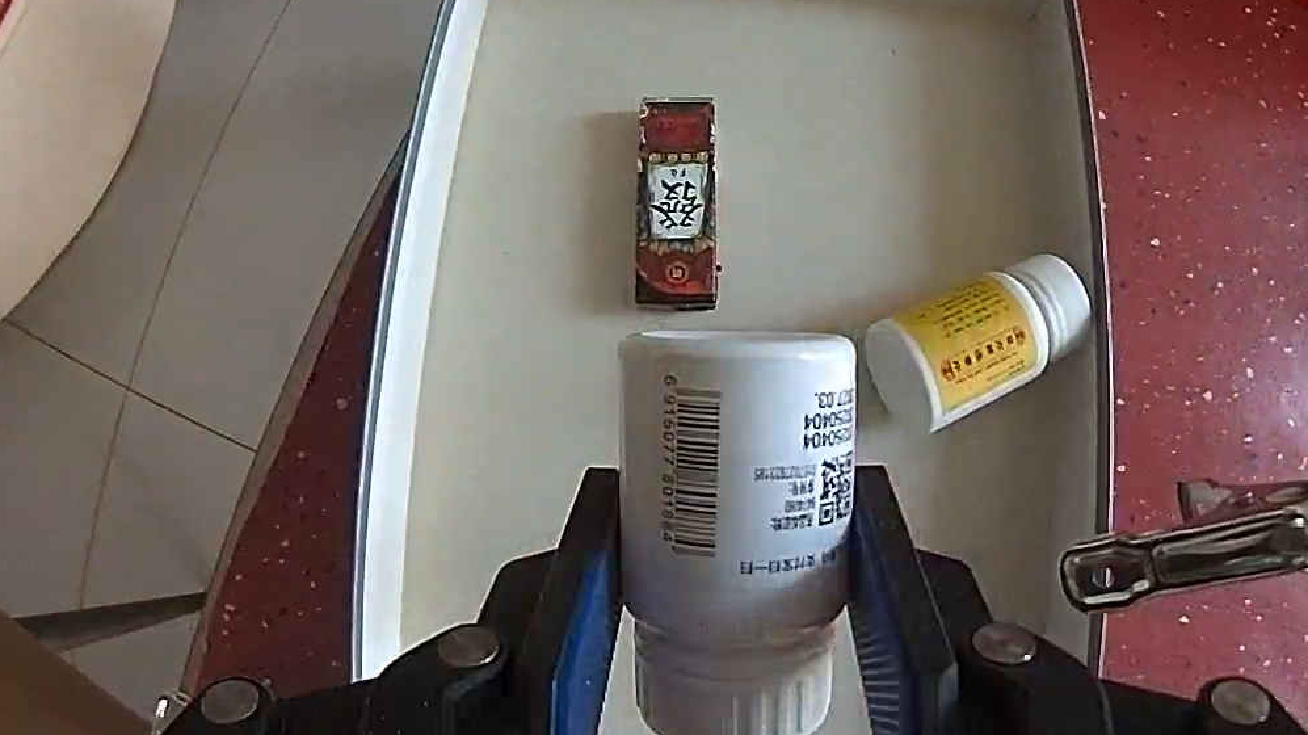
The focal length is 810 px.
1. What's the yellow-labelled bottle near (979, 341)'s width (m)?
0.03
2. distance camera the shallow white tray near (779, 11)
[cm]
27
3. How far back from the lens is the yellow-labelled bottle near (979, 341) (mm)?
212
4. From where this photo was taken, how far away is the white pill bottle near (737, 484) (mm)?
95
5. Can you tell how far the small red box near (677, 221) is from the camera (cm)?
24
